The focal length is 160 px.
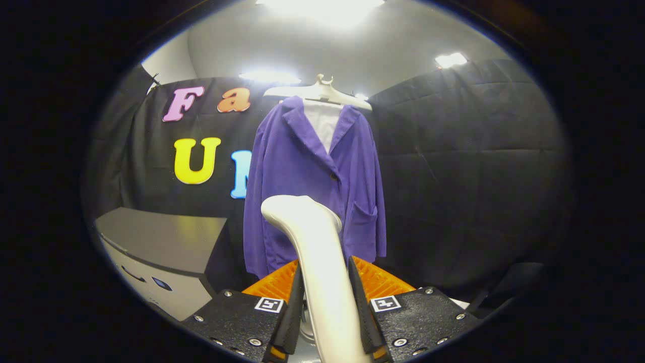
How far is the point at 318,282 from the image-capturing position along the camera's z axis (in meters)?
0.097

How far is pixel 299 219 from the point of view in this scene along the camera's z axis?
14.1 cm

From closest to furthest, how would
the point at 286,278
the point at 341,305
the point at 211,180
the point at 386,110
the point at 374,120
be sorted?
1. the point at 341,305
2. the point at 286,278
3. the point at 211,180
4. the point at 386,110
5. the point at 374,120

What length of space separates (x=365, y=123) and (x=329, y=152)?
0.580ft

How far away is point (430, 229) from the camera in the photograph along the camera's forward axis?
0.671 m

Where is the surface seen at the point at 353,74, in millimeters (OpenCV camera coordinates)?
(464, -2222, 2157)

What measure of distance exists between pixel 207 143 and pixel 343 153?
2.705ft

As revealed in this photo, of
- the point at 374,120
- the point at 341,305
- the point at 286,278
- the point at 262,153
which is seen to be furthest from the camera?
the point at 374,120

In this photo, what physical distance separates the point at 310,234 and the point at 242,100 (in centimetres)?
112.8

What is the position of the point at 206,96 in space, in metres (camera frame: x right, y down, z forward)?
(-0.793, -0.695, 0.691)

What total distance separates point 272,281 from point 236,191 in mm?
892

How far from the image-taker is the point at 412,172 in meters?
0.790

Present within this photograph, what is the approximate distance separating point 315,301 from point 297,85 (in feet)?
4.505

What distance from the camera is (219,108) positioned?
75.8cm

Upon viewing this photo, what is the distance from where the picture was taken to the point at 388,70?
1.850 metres

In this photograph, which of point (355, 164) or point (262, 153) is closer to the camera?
point (262, 153)

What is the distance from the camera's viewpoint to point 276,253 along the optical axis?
0.392 meters

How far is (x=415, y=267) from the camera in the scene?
2.297ft

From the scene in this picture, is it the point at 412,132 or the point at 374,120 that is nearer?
the point at 412,132

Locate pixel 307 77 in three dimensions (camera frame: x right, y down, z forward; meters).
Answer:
(-0.350, -2.242, 2.290)

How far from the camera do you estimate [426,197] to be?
0.711 meters

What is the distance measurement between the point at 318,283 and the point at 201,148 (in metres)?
1.019

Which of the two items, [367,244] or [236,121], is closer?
[367,244]
